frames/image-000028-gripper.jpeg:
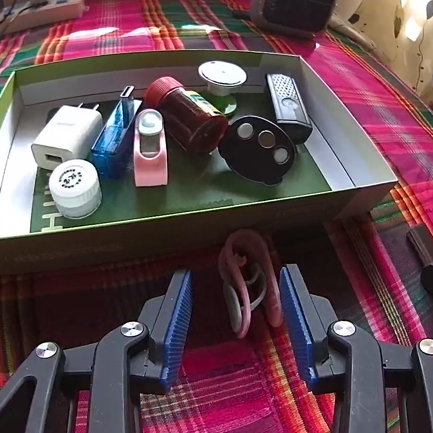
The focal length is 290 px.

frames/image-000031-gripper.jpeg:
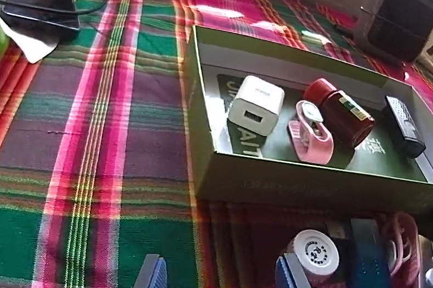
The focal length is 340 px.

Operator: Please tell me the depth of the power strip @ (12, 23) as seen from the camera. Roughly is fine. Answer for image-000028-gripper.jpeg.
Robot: 258 mm
